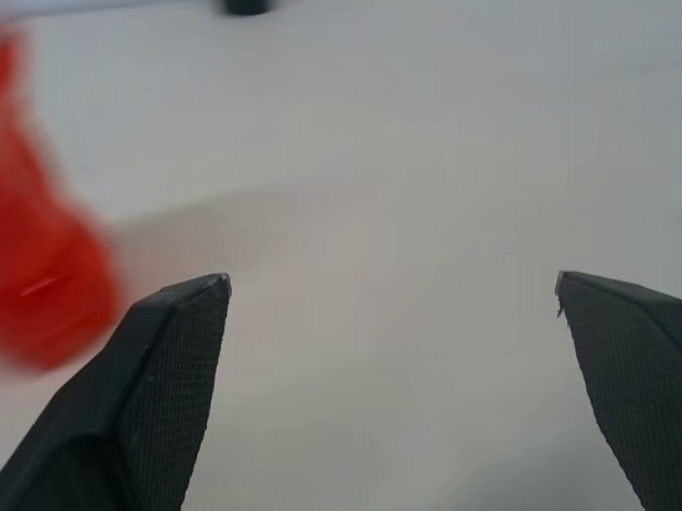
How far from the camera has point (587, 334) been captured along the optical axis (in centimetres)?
8.9

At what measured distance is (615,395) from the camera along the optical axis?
79 mm

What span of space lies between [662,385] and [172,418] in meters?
0.07

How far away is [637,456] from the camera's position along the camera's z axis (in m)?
0.07

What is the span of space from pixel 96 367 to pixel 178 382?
0.01 m

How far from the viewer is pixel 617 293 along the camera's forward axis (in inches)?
3.27

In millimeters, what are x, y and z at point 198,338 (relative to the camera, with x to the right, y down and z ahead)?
(-24, 14, 85)

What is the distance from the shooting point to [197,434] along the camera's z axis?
3.22 inches

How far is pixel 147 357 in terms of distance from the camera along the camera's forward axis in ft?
0.22

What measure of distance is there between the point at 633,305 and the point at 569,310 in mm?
19

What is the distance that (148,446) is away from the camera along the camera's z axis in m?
0.07

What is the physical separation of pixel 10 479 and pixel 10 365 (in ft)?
0.42

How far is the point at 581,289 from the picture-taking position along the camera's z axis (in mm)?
92

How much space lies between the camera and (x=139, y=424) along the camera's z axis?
0.207 ft

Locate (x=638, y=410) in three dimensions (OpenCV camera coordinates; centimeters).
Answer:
(4.6, 2.4, 7.5)

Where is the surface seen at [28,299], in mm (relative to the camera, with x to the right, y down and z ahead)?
(-105, 15, 165)
